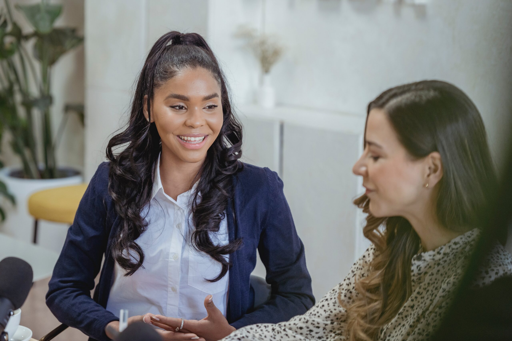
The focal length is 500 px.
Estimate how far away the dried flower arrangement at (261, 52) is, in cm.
307.8
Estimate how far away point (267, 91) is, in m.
3.100
